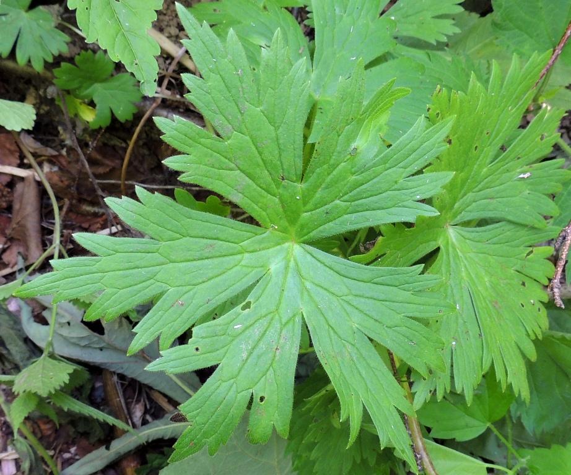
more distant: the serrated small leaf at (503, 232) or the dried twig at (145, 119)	the dried twig
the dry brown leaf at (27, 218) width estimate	1.2 centimeters
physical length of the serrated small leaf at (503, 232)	10.9 centimeters
